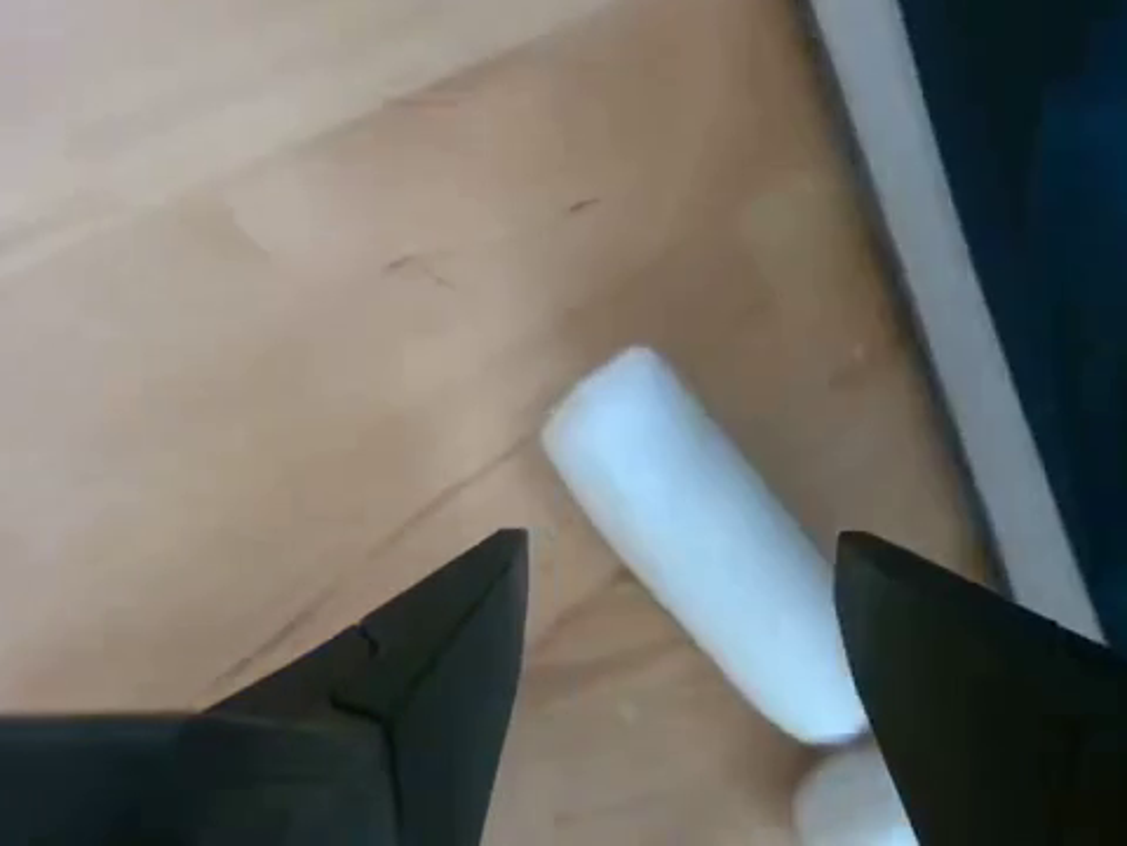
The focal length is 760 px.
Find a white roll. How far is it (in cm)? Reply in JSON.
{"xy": [684, 508], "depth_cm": 12.8}
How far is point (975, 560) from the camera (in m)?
0.179
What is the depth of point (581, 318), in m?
0.143
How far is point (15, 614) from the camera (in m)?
0.108
